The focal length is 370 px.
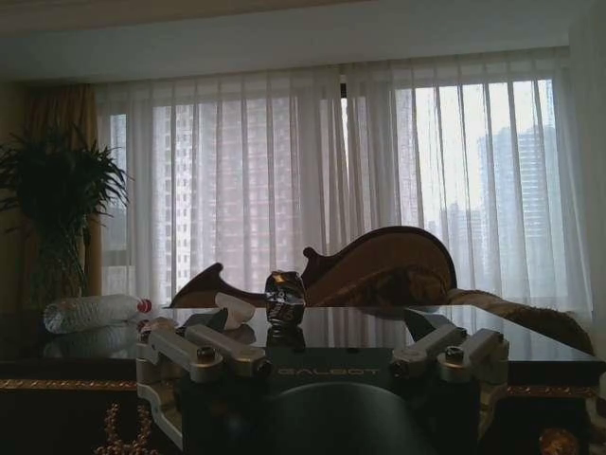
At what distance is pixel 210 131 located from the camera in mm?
2899

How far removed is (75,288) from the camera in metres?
2.36

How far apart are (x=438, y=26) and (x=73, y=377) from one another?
8.141 ft

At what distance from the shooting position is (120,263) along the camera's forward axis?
2.92 m

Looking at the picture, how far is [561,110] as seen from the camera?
2.69 meters

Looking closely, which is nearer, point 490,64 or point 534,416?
point 534,416

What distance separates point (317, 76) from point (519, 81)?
1506mm

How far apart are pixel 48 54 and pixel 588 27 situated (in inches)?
127.19

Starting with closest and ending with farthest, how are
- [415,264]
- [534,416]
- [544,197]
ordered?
[534,416] < [415,264] < [544,197]

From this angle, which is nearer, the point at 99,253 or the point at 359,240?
the point at 359,240

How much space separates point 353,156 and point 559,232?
5.167ft

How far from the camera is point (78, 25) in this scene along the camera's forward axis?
2076 mm

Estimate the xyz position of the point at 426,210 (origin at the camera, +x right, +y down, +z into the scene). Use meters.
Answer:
(0.939, -0.143, 2.728)

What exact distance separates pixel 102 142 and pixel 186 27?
4.497ft

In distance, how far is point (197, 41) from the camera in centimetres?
228.2

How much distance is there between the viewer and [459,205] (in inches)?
106.60

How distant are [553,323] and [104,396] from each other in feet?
4.17

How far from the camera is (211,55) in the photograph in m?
2.48

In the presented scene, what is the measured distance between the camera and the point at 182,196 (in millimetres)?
2881

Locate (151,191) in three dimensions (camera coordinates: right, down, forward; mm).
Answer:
(-1162, -311, 2919)

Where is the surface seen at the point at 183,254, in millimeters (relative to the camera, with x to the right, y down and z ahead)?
(-891, 186, 2848)

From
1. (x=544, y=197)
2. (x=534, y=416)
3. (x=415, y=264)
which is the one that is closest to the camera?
(x=534, y=416)

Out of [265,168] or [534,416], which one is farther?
[265,168]
